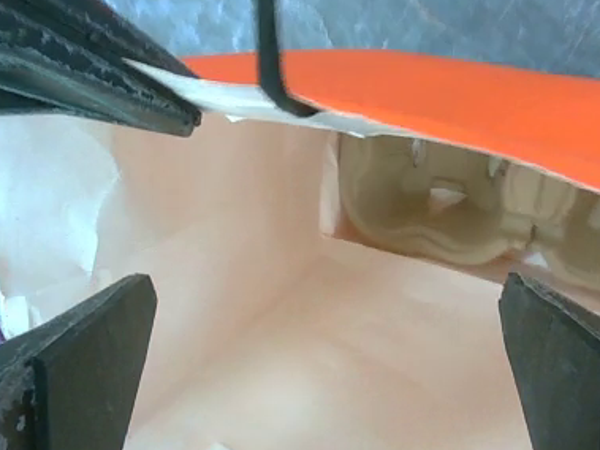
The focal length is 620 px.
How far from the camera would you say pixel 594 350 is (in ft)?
0.313

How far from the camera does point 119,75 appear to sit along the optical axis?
120mm

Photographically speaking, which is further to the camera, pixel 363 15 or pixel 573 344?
pixel 363 15

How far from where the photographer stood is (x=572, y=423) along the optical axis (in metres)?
0.105

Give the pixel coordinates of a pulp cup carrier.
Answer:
(535,221)

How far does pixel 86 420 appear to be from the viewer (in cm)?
11.3

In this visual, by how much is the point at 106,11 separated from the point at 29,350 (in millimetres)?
63

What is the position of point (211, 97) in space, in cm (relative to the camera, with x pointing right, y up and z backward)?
(-1.8, 2.7, -13.1)

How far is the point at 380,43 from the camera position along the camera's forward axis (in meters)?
0.387

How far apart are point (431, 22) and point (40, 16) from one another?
308mm

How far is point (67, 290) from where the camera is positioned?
0.532 feet

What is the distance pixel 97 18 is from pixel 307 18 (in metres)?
0.309

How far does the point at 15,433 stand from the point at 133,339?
5.0 centimetres

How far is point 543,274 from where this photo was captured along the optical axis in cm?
30.5

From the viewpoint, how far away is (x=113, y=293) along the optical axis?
0.432 ft

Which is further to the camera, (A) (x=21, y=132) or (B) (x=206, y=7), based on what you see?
(B) (x=206, y=7)

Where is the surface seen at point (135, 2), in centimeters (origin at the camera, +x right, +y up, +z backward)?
(-12.0, 16.2, -45.2)
